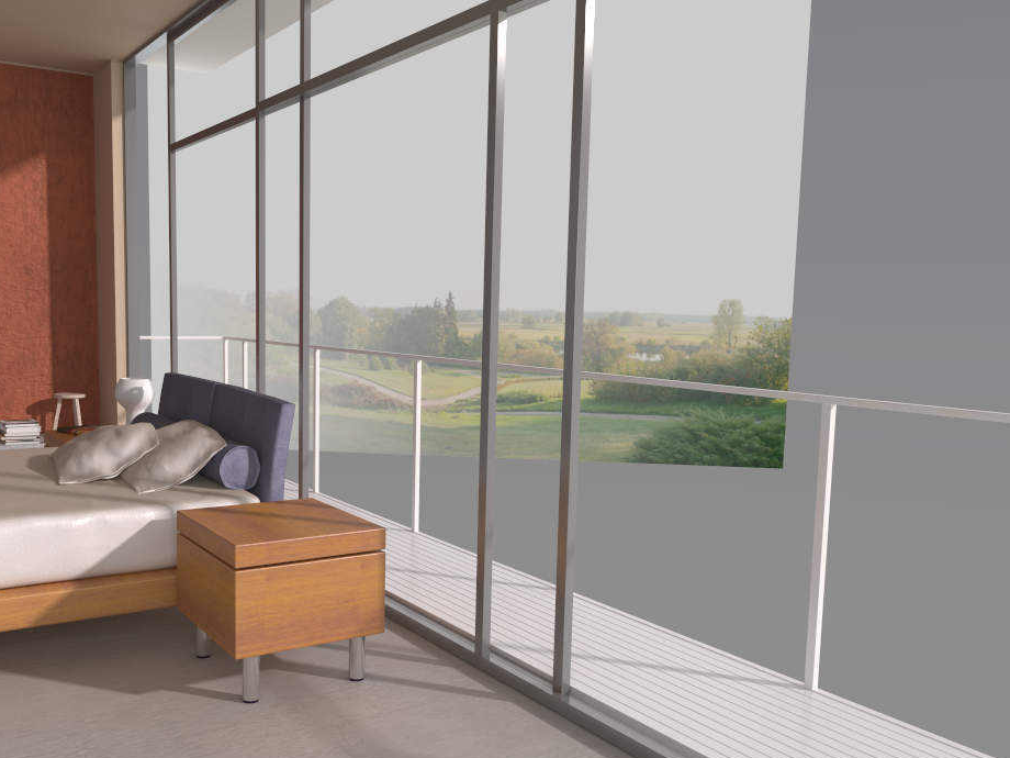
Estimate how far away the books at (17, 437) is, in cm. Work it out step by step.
Opposite edges: (0, 438), (40, 437)
True size ~ 30.6 cm
Size in pixels = sqrt((40 - 0)**2 + (438 - 437)**2) = 40 px
Focal length ~ 970 px
Distance = focal length * true size / size in pixels = 970 * 30.6 / 40 = 742.0 cm
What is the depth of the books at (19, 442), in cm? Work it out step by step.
Opposite edges: (1, 441), (43, 441)
True size ~ 32.1 cm
Size in pixels = 43 - 1 = 42 px
Distance = focal length * true size / size in pixels = 970 * 32.1 / 42 = 741.4 cm
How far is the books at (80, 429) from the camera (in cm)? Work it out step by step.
Opposite edges: (58, 432), (99, 426)
True size ~ 24.9 cm
Size in pixels = sqrt((99 - 58)**2 + (432 - 426)**2) = 41 px
Distance = focal length * true size / size in pixels = 970 * 24.9 / 41 = 589.1 cm
